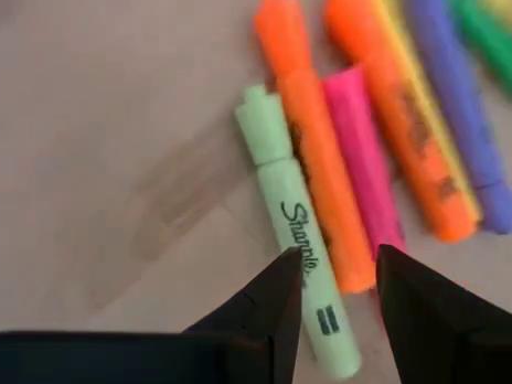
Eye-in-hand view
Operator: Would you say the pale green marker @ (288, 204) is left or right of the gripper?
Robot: Left.
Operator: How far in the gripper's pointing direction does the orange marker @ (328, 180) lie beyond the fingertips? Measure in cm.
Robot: 4.4 centimeters.
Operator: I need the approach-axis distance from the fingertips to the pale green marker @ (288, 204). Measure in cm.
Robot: 3.7 centimeters.
